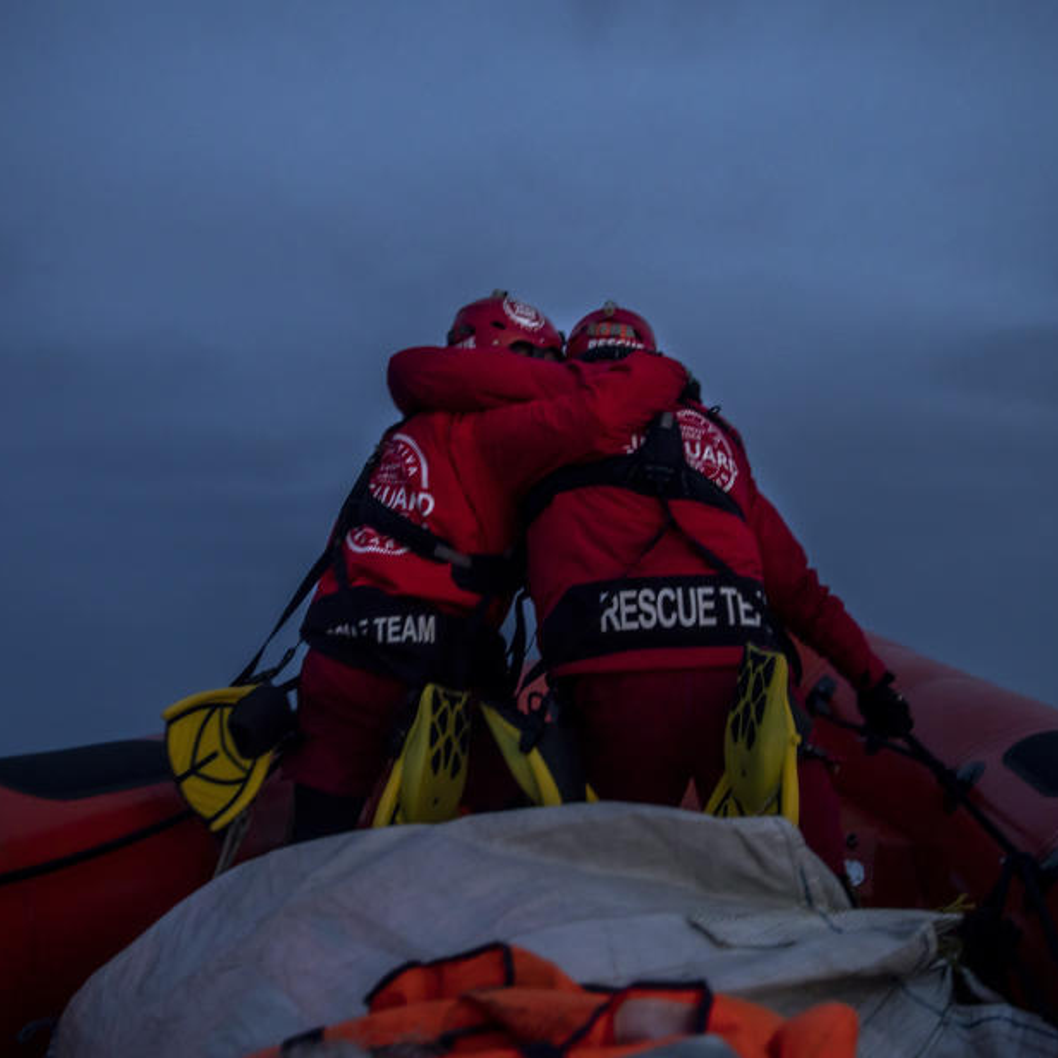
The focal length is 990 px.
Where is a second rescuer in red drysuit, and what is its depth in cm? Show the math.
Position in the image: (658, 581)
Endpoints: (524, 370), (839, 864)
Apparent size = √((839 - 524)² + (864 - 370)²) = 586 px
Physical size ≈ 109.3 cm
Distance = focal length · physical size / apparent size = 990 · 109.3 / 586 = 184.7 cm
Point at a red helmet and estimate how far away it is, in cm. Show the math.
Position in the image: (505, 327)
Endpoints: (454, 318), (560, 337)
Apparent size = √((560 - 454)² + (337 - 318)²) = 108 px
Physical size ≈ 26.3 cm
Distance = focal length · physical size / apparent size = 990 · 26.3 / 108 = 241.1 cm
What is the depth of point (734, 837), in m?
1.351
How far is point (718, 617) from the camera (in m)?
1.788
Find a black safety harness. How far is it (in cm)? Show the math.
Position in the image: (397, 617)
Endpoints: (297, 589), (497, 631)
Apparent size = √((497 - 297)² + (631 - 589)²) = 204 px
Physical size ≈ 41.8 cm
Distance = focal length · physical size / apparent size = 990 · 41.8 / 204 = 202.9 cm
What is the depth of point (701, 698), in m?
1.754
